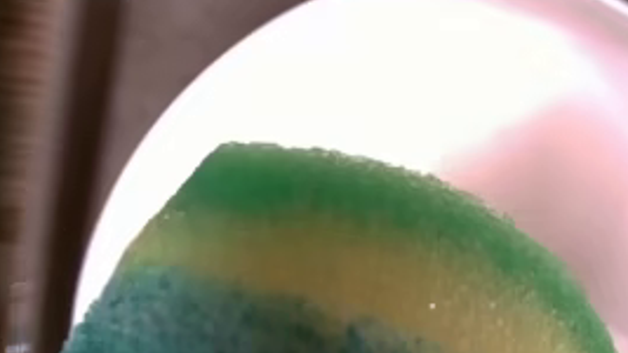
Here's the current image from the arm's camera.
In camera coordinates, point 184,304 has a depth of 7.0 cm.
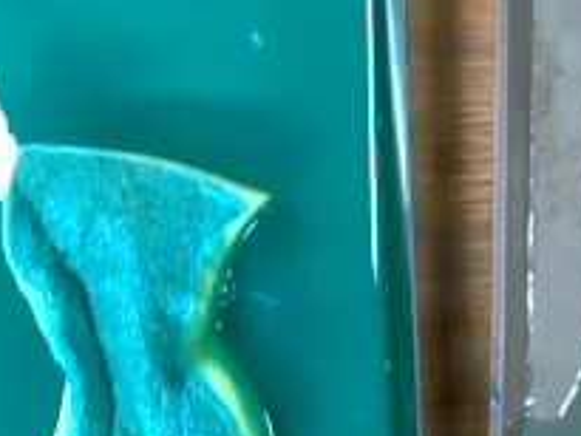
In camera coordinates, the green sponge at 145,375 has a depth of 25.5 cm.
